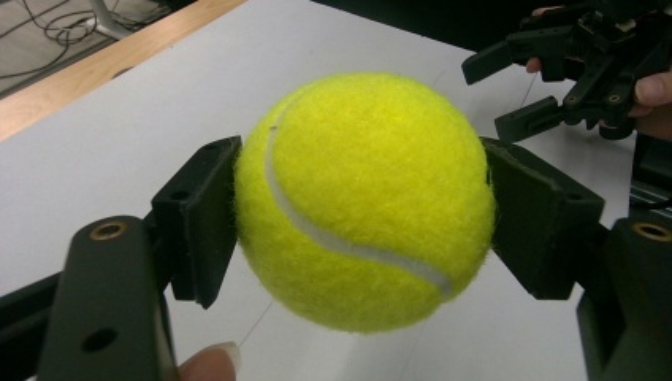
gripper aperture needed for the tennis ball? No need to be exact.
3 inches
Need depth of the tennis ball from the camera. No need to be exact.
3 inches
